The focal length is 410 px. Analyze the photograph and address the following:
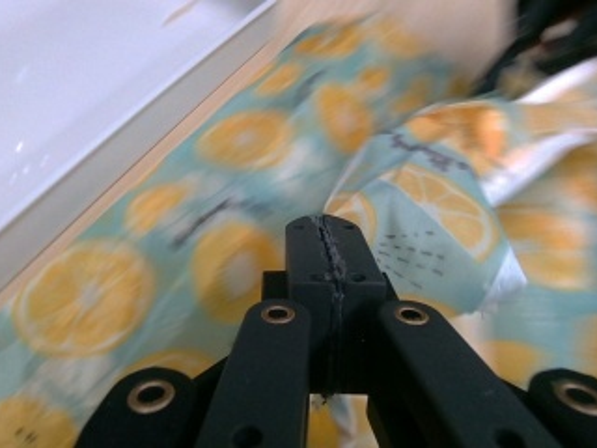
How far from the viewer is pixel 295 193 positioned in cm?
22.1

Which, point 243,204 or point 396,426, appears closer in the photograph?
point 396,426

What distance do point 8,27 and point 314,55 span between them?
205 mm

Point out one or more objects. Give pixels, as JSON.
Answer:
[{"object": "cloth", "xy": [430, 215]}]

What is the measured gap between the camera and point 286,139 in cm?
23.4

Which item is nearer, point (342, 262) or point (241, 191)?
point (342, 262)

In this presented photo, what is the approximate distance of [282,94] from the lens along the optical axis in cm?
24.7

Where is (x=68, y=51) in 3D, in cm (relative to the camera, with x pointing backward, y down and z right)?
(-25.8, -11.3, -15.1)

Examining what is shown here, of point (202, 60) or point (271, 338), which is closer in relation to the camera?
point (271, 338)

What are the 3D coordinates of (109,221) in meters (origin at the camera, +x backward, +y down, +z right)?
(-0.183, -0.001, -0.087)

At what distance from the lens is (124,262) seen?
0.173m

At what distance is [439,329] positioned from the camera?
0.226ft

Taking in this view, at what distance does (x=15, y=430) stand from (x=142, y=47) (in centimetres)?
23.8

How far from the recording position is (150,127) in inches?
8.23

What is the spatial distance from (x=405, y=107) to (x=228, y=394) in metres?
0.247

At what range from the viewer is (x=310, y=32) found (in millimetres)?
288

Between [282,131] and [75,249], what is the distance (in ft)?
0.413

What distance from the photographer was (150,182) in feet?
0.655
